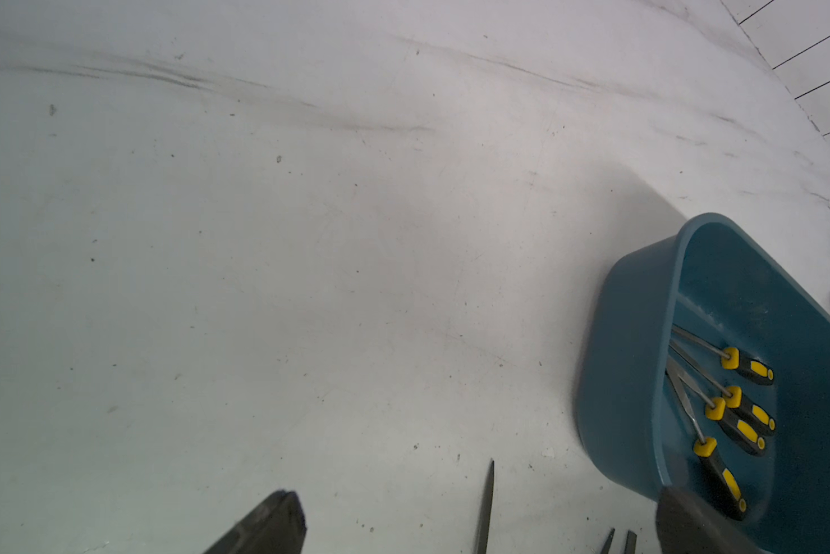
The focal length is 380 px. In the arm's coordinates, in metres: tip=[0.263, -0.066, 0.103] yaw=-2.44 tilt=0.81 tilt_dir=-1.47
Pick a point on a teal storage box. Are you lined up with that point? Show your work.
Teal storage box: pixel (702, 280)
Spot straight below the gripper: (362, 439)
Offset right in the image ≈ 0.233 m
Offset up in the image ≈ 0.086 m
Image right, in the arm's axes = (cos(yaw), sin(yaw)) = (cos(-2.44), sin(-2.44)) = (-0.764, -0.645)
Image up, in the arm's axes = (-sin(yaw), cos(yaw)) = (0.645, -0.764)
Move = offset right × image right + offset up × image up = 0.233 × (-0.764, -0.645) + 0.086 × (0.645, -0.764) = (-0.123, -0.216) m
New position = tip + move = (0.263, -0.066) + (-0.123, -0.216) = (0.140, -0.282) m
Length of the move = √((-0.123)² + (-0.216)²) = 0.249 m
Lined up (within 0.02 m)? 0.249 ≥ 0.02, so no
